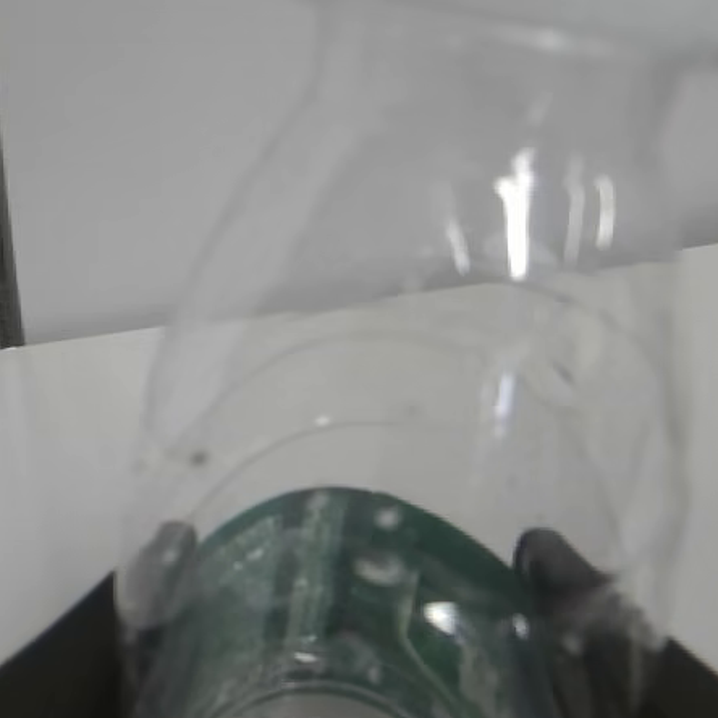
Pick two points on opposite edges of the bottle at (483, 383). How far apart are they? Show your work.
Physical size: about 19.8 cm
Endpoints: (157, 359), (678, 398)
Size in the image = sqrt((678 - 157)^2 + (398 - 359)^2) = 522 px
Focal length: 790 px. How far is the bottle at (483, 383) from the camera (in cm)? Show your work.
Distance from the camera = focal length * physical size / size in the image = 790 * 19.8 / 522 = 30.0 cm
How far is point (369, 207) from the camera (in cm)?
33.7
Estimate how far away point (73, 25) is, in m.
0.24
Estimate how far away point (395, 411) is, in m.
0.28
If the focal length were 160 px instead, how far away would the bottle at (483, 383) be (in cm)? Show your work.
Distance from the camera = focal length * physical size / size in the image = 160 * 19.8 / 522 = 6.1 cm
